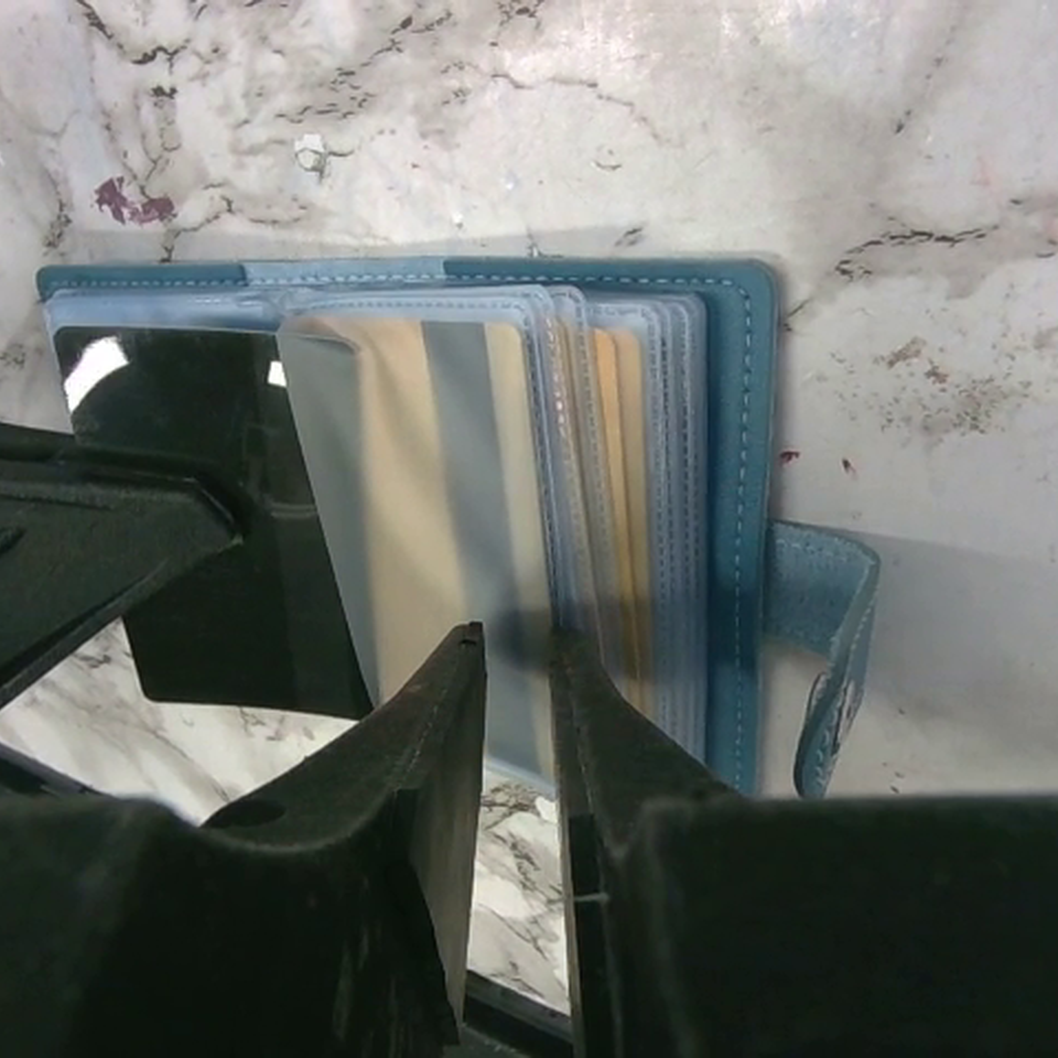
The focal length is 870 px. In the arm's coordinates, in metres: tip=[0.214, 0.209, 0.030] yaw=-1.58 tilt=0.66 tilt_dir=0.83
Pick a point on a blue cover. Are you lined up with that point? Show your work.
Blue cover: pixel (792, 583)
Where the gripper would land if it went straight down: (528, 638)
Error right in the image: about 0.041 m
Error up in the image: about 0.013 m
Image right, in the arm's axes = (cos(yaw), sin(yaw)) = (cos(-1.58), sin(-1.58)) = (-0.009, -1.000)
Image up, in the arm's axes = (-sin(yaw), cos(yaw)) = (1.000, -0.009)
Move = error right * image right + error up * image up = 0.041 * (-0.009, -1.000) + 0.013 * (1.000, -0.009) = (0.013, -0.041) m
New position = tip + move = (0.214, 0.209) + (0.013, -0.041) = (0.227, 0.168) m
Distance to move = sqrt(0.013^2 + (-0.041)^2) = 0.043 m
Lined up (within 0.02 m)? 0.043 >= 0.02, so no
